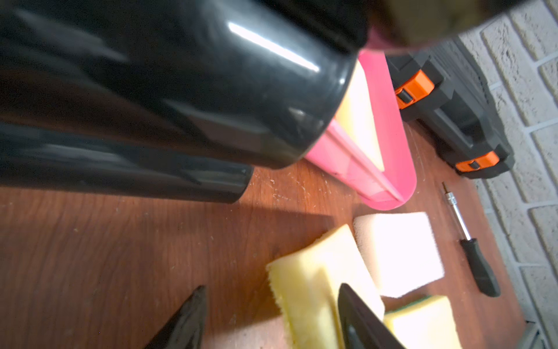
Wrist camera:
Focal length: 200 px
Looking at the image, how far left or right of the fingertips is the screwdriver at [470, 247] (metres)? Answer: right by 0.319 metres
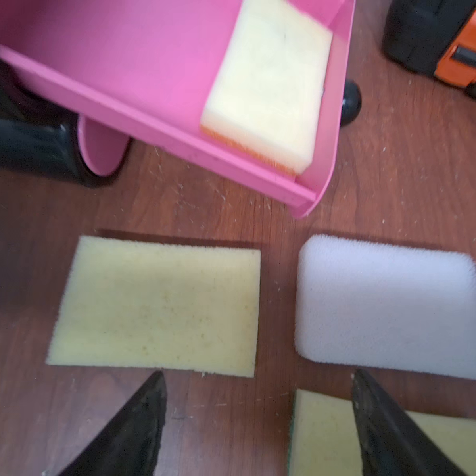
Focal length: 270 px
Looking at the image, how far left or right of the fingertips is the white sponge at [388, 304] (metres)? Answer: right by 0.081 metres
